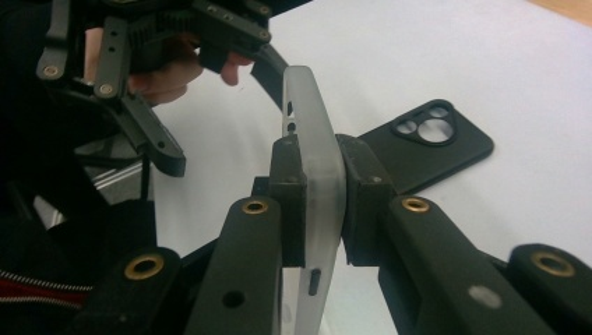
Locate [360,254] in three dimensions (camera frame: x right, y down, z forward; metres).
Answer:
(0.018, 0.024, 0.084)

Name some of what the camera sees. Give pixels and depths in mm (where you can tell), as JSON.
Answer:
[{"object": "black case", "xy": [420, 148], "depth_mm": 267}, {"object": "frosted case", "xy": [312, 183]}]

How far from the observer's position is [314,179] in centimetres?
8.5

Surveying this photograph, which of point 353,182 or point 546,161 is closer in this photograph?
point 353,182

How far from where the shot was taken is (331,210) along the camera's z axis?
86mm

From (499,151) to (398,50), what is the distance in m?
0.18

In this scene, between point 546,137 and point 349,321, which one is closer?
point 349,321

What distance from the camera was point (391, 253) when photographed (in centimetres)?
7.3

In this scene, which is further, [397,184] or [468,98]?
[468,98]

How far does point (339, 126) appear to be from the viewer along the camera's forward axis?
321mm

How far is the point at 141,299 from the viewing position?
5.2cm

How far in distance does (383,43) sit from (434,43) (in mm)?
61

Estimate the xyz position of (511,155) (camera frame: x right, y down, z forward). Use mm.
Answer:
(182, -10, 254)

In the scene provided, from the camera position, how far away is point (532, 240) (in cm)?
21.2

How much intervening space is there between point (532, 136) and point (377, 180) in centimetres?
25.9

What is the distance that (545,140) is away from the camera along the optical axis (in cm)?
25.5

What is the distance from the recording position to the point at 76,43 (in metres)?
0.14

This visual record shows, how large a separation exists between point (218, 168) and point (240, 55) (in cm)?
16.2
